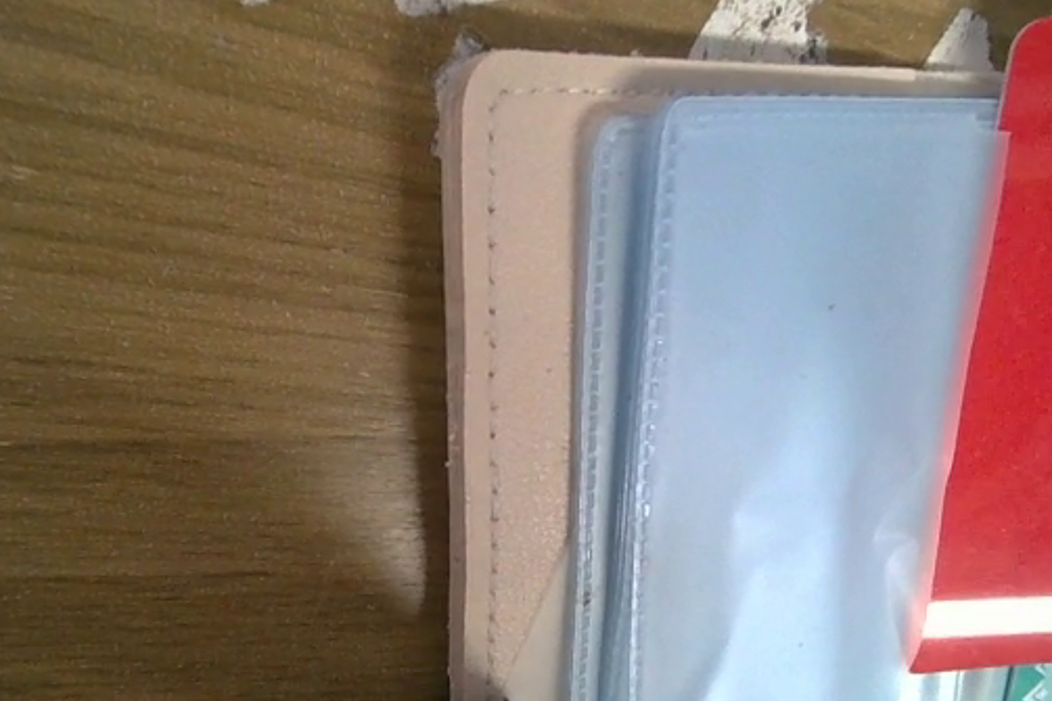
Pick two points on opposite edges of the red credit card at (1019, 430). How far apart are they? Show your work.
Actual size ≈ 8.2 cm
Endpoints: (1019, 36), (1019, 662)
Size in pixels = 662 − 36 = 626 px
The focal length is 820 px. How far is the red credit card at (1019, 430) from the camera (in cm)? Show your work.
Depth = focal length × actual size ÷ size in pixels = 820 × 8.2 ÷ 626 = 10.7 cm
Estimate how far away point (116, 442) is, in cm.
7.3
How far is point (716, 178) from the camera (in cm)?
8.4
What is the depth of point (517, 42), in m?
0.076
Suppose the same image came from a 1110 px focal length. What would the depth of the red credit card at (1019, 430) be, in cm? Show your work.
Depth = focal length × actual size ÷ size in pixels = 1110 × 8.2 ÷ 626 = 14.5 cm
